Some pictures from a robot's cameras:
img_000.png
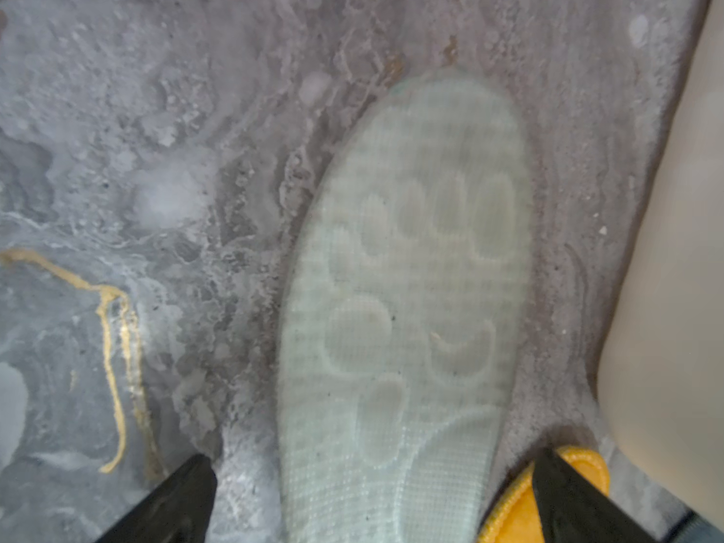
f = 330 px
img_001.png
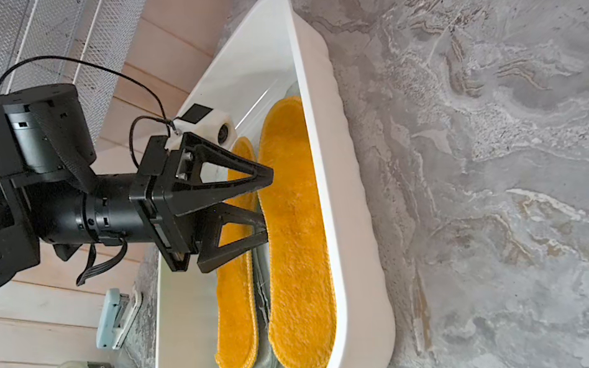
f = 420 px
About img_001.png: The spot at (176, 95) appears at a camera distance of 73 centimeters.
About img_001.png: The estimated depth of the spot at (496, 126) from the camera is 27 centimeters.
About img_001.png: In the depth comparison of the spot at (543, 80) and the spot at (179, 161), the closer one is the spot at (543, 80).
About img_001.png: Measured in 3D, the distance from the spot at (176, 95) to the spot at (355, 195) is 52 centimeters.
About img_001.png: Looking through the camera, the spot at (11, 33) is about 55 centimeters away.
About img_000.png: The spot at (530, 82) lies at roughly 11 centimeters from the camera.
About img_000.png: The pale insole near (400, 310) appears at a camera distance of 11 centimeters.
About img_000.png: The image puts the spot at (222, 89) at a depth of 9 centimeters.
